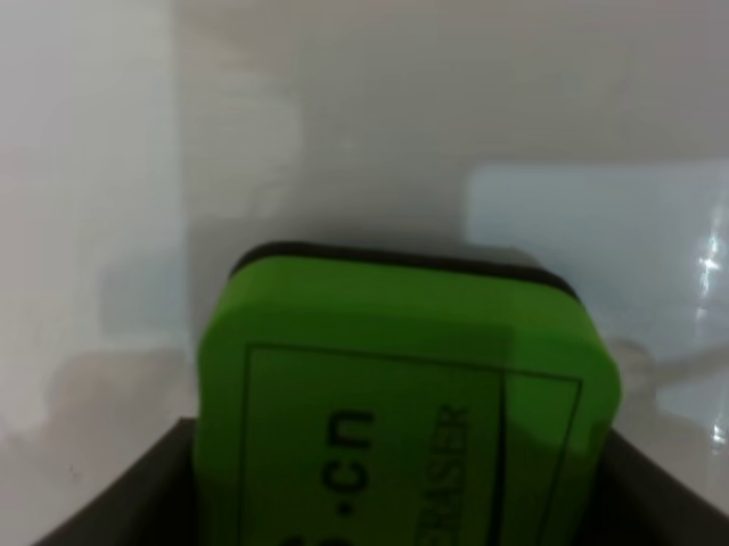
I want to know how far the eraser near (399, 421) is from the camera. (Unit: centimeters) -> 9.7 cm.
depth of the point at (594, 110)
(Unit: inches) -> 4.7 in.
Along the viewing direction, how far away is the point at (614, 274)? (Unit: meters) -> 0.129 m.
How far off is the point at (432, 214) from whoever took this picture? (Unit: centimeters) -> 12.4 cm.
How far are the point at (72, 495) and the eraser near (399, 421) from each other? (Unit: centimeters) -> 8.2 cm.
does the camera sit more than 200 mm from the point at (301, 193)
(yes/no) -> No.
